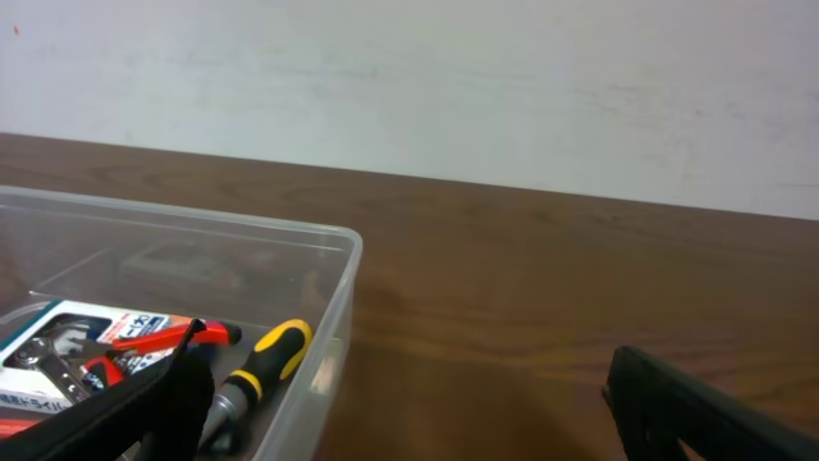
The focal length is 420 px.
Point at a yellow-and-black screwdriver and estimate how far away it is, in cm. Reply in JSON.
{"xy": [279, 350], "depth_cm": 28.1}
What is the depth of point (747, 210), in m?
0.570
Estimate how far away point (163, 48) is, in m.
0.592
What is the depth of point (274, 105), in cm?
60.6
